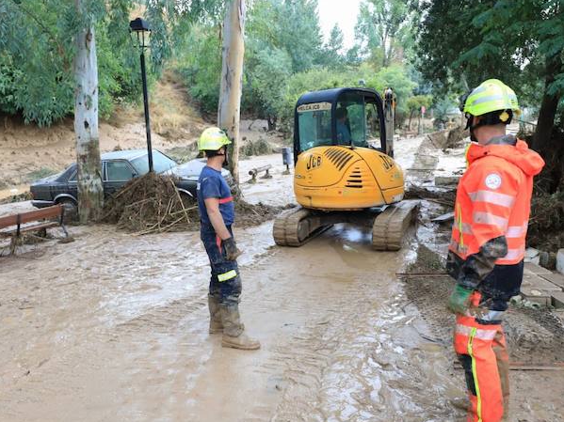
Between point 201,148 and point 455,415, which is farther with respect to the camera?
point 201,148

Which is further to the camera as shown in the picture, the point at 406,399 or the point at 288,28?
the point at 288,28

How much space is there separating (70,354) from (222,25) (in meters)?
9.96

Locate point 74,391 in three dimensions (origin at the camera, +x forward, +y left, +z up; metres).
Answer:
(3.90, 1.63, -1.42)

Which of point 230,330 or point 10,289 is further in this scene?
point 10,289

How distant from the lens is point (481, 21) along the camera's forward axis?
6417mm

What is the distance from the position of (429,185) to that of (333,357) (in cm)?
1178

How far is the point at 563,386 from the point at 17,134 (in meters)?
25.5

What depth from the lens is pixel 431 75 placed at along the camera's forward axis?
14.5 meters

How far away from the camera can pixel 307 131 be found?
8.65m

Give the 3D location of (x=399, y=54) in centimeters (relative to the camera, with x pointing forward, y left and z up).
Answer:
(6318, -1450, 1930)

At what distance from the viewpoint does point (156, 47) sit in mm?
10508

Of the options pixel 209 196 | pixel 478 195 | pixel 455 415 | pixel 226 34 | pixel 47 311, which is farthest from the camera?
pixel 226 34

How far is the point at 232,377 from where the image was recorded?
4075 mm

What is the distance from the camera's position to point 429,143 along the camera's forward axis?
30493 mm

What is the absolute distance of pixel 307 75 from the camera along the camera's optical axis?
3707 cm

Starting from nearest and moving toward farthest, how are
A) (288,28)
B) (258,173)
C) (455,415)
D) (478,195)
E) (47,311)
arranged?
1. (478,195)
2. (455,415)
3. (47,311)
4. (258,173)
5. (288,28)

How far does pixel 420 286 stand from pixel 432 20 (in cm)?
915

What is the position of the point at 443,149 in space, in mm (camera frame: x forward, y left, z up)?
(29054, -9138, 3474)

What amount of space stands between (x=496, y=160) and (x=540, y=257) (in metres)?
5.55

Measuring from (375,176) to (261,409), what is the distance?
197 inches

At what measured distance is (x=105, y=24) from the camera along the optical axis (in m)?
11.4

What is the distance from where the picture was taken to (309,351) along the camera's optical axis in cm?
452
